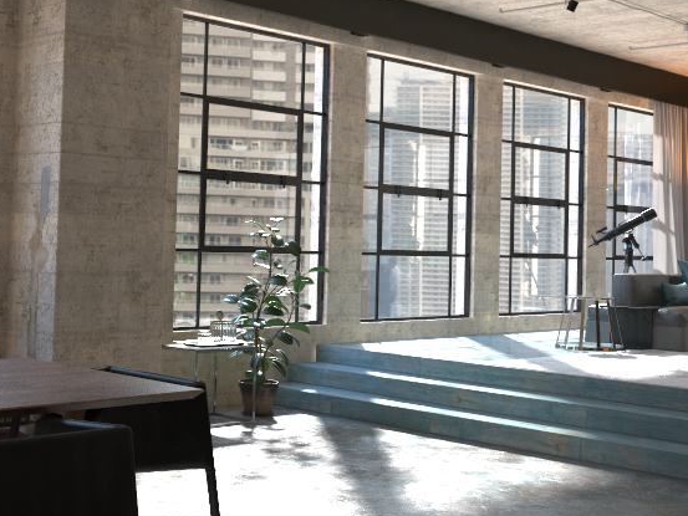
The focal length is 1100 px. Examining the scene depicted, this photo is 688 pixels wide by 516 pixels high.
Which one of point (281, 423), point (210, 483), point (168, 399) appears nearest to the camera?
point (168, 399)

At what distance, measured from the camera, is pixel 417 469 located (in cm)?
684

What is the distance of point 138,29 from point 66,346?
2248mm

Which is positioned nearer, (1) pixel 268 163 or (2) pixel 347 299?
(1) pixel 268 163

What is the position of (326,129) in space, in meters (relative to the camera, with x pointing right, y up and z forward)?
(-0.16, 1.16, 9.94)

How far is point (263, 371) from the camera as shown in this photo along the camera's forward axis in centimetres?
864

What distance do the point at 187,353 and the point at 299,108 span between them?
96.4 inches

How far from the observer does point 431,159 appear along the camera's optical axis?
11.1m

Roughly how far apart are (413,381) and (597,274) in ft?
17.9

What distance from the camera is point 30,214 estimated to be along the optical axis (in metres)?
7.33

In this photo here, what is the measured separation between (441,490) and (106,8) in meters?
3.82

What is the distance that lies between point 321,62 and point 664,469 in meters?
4.72

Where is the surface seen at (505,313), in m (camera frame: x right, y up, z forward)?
(1.73, -0.59, 12.16)

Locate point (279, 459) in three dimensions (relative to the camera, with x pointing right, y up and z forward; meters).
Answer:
(-0.41, -1.25, 6.94)

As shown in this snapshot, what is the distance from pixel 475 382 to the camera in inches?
344

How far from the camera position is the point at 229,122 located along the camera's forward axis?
29.8 ft

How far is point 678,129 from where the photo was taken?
48.4ft

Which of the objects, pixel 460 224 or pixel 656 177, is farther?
pixel 656 177

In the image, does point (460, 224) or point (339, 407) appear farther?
point (460, 224)

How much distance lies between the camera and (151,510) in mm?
5501

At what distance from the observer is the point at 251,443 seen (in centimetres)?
744

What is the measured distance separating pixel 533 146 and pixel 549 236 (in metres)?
1.08

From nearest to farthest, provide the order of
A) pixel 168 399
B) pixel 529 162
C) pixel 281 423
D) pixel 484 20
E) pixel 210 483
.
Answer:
pixel 168 399, pixel 210 483, pixel 281 423, pixel 484 20, pixel 529 162
